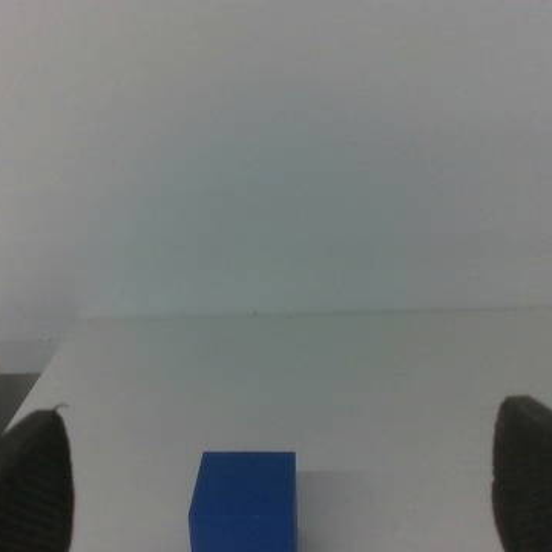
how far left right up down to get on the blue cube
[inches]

0.5 inches to the left and 6.3 inches down to line up with the blue cube.

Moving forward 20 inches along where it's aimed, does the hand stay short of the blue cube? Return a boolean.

false

